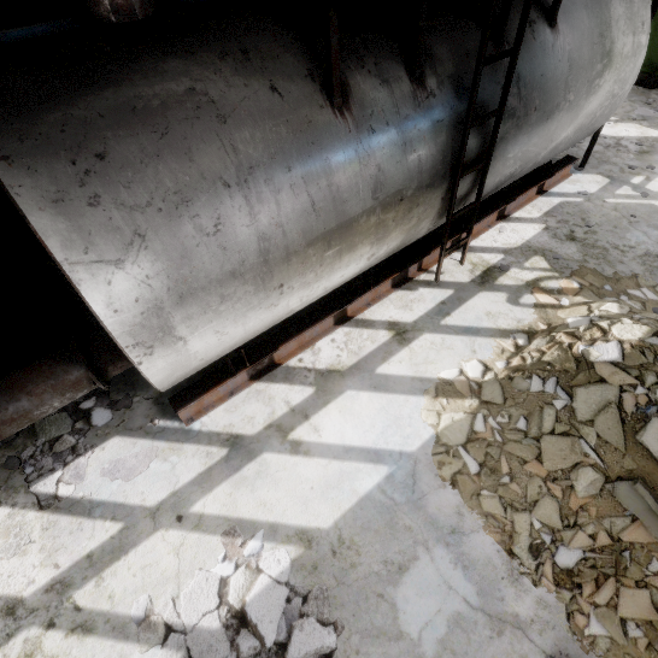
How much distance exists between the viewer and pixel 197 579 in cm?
390

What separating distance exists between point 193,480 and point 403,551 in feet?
8.04

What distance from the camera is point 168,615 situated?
3736mm

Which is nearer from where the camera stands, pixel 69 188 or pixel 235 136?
pixel 69 188

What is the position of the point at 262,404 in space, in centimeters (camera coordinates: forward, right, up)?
(510, -86, -98)

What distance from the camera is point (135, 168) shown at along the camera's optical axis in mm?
2916

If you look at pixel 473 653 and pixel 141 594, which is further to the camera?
pixel 141 594

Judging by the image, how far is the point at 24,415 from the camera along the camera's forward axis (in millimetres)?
4120

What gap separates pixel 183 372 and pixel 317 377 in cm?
182

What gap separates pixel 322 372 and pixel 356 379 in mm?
476

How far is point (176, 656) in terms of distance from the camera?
3540 millimetres

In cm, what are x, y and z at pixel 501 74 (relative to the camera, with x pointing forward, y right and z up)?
(451, 208, 306)

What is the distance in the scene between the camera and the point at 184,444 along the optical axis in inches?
190

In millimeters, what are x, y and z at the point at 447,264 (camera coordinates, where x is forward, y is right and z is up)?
(6547, 2060, 1113)

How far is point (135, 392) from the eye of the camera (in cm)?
536

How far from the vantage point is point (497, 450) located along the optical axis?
4.39 meters

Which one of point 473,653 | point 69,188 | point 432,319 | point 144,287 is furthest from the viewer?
point 432,319

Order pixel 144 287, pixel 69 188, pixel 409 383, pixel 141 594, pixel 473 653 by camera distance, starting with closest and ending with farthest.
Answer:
pixel 69 188 → pixel 144 287 → pixel 473 653 → pixel 141 594 → pixel 409 383

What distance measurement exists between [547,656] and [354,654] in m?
1.68

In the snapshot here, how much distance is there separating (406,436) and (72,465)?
4011 mm

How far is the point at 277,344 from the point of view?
5.24 m

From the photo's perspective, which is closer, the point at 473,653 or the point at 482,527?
the point at 473,653

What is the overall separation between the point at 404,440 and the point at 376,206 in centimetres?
275
